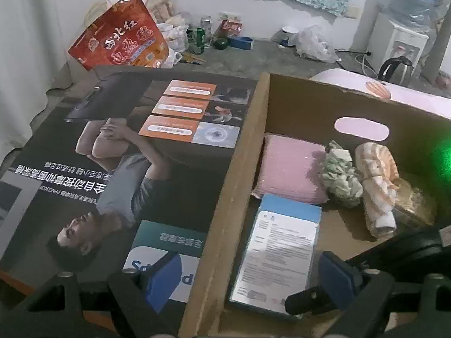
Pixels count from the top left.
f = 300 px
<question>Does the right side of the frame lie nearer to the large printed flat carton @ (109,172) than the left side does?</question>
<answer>no</answer>
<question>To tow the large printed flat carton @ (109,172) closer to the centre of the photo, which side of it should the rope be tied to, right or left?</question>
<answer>right</answer>
